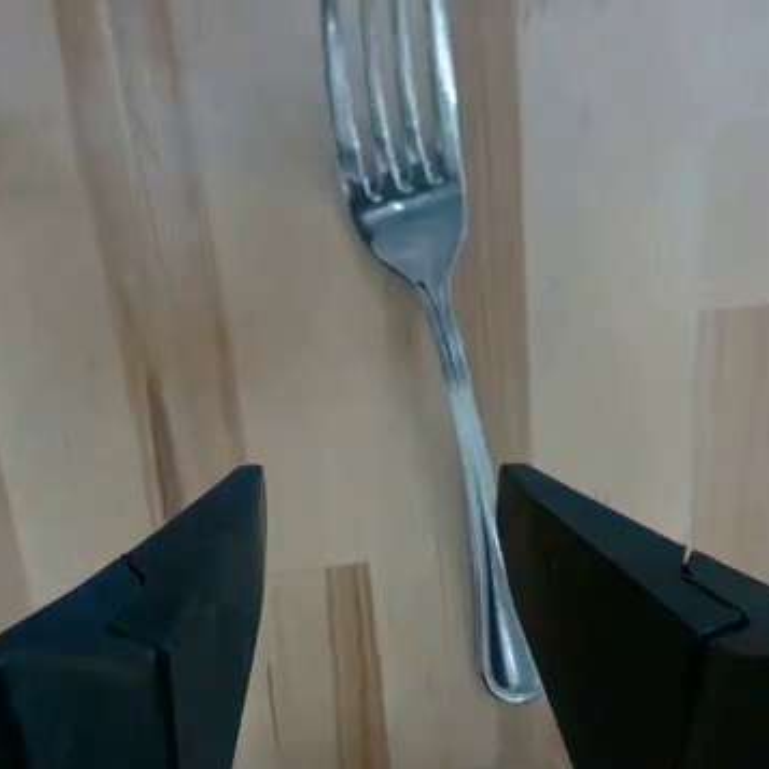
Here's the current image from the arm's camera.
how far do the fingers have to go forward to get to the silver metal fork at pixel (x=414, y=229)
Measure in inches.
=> Roughly 2.7 in.
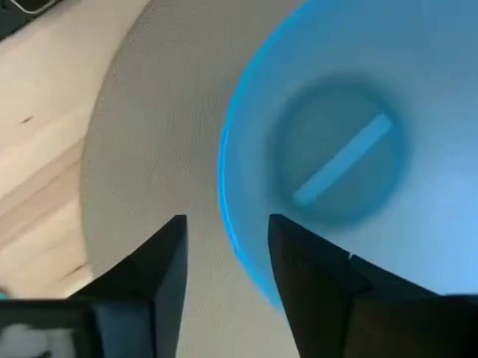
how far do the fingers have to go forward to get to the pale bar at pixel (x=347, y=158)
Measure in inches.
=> Roughly 3.9 in.
